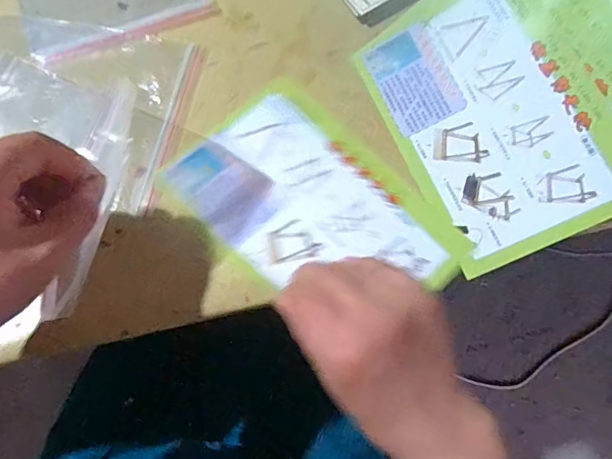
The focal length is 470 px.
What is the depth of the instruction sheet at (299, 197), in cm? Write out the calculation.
Edges: (239, 112), (438, 289)
Actual size: about 20.2 cm
Apparent size = sqrt((438 - 239)^2 + (289 - 112)^2) = 266 px
Depth = focal length * actual size / apparent size = 470 * 20.2 / 266 = 35.7 cm
